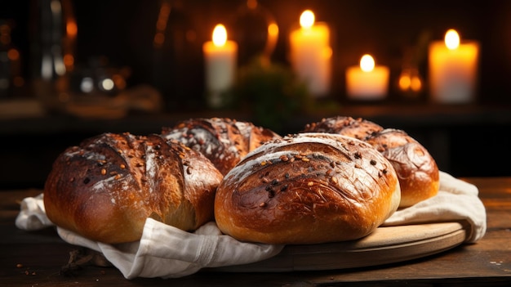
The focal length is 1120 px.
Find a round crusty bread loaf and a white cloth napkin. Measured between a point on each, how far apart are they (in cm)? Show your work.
Round crusty bread loaf: pixel (308, 190), depth ≈ 96.0 cm
White cloth napkin: pixel (228, 250), depth ≈ 95.3 cm
Gap across the image ≈ 8.5 cm
Depth gap = 96.0 − 95.3 = 0.7 cm
Straight-line distance = √(gap across the image² + depth gap²) = √(8.5² + 0.7²) = 8.5 cm
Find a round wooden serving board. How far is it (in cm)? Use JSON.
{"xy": [362, 249], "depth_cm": 97.2}
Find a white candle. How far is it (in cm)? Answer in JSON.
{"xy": [312, 54], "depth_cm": 198.1}
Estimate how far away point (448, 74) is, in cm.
194.9
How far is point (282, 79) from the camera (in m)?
1.815
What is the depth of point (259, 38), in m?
2.011
